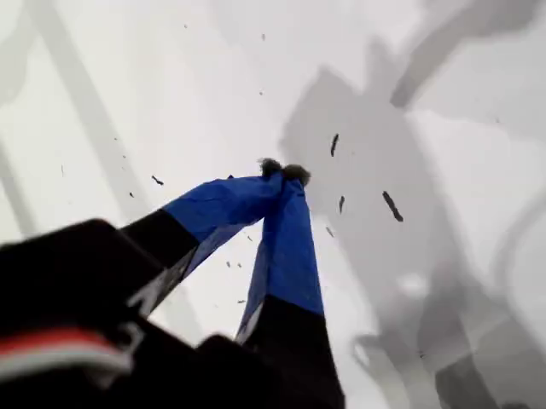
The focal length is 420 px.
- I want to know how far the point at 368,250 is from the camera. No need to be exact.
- 19 centimetres
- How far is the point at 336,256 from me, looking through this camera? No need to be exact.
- 20 centimetres
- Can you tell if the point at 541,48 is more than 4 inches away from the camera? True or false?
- true
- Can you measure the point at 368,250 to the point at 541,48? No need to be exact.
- 10 centimetres
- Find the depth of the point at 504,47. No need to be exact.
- 14 centimetres
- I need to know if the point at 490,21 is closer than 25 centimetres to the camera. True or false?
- true
